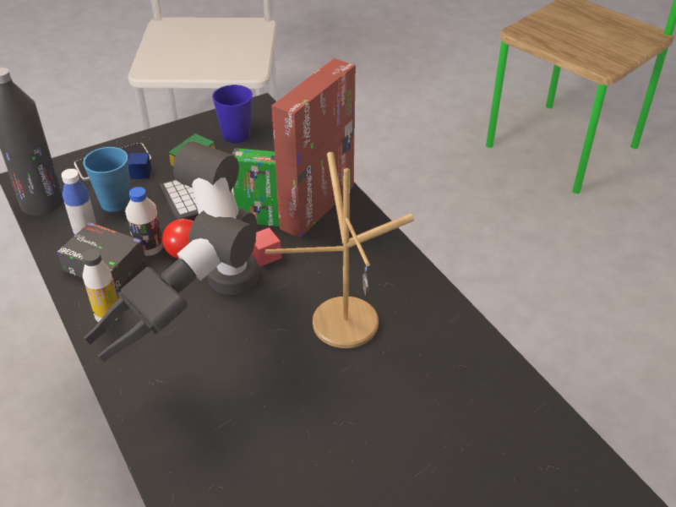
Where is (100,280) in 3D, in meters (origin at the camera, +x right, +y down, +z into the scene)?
(-0.407, 0.047, 1.402)

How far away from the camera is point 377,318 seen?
146.1cm

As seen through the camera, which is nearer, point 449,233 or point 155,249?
point 155,249

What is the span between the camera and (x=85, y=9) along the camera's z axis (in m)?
3.850

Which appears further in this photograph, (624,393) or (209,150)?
(624,393)

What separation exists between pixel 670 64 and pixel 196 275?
2865 millimetres

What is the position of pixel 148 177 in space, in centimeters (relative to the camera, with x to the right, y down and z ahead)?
(-41.3, -16.6, 177.7)

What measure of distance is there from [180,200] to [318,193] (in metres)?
0.297

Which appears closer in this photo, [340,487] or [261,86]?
[340,487]

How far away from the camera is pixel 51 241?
5.354ft

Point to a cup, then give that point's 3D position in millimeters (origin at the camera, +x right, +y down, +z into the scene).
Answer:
(110, 182), at (-456, -143, 1635)

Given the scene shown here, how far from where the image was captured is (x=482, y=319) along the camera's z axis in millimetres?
1476

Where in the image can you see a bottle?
(77, 201)

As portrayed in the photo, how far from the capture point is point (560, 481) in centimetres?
123.4

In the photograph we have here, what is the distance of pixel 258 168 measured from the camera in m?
1.570

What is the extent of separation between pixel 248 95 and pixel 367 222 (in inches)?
17.04

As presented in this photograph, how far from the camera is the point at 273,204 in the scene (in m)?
1.625

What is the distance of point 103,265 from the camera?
1403 millimetres

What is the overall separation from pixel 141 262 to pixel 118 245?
0.059 m
